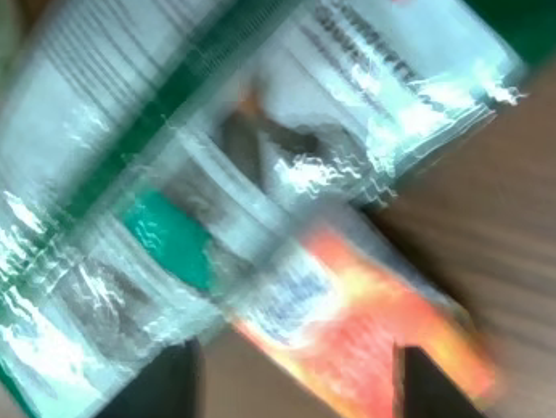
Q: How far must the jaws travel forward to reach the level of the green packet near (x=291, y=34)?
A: About 102 millimetres.
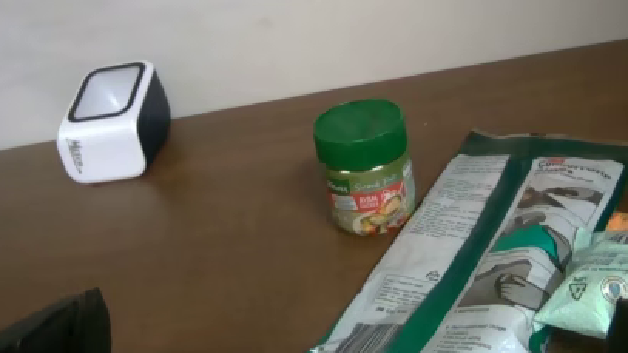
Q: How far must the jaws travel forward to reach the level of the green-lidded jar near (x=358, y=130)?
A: About 246 millimetres.
